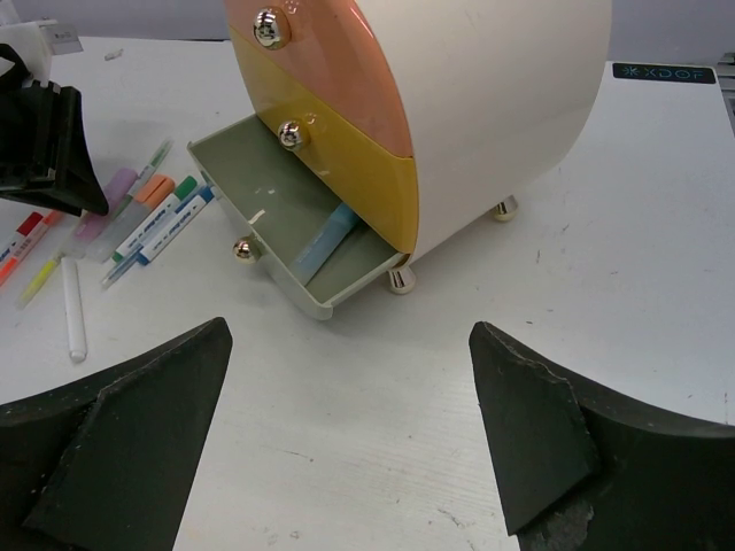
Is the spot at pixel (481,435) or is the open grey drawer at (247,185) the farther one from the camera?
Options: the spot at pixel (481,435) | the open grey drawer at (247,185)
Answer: the open grey drawer at (247,185)
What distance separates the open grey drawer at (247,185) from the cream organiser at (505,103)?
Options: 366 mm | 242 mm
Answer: 242 mm
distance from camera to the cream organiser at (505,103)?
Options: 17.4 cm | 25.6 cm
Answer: 25.6 cm
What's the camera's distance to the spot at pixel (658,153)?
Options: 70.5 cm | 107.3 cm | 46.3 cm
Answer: 46.3 cm
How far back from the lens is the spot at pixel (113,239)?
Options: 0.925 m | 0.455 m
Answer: 0.455 m
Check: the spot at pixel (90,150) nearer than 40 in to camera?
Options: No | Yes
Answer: Yes
